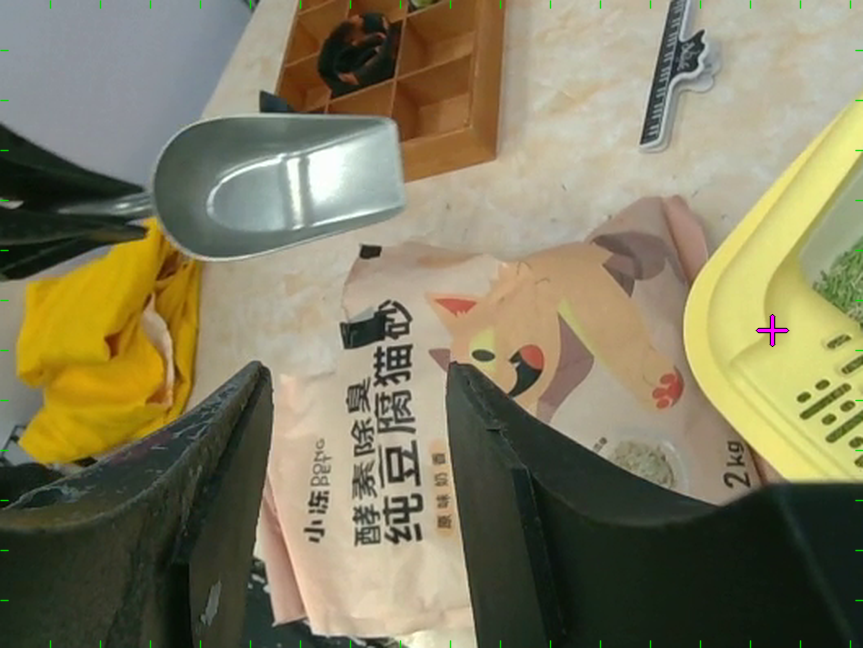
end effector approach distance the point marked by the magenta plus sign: 9.3 centimeters.
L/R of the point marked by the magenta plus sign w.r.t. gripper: Right.
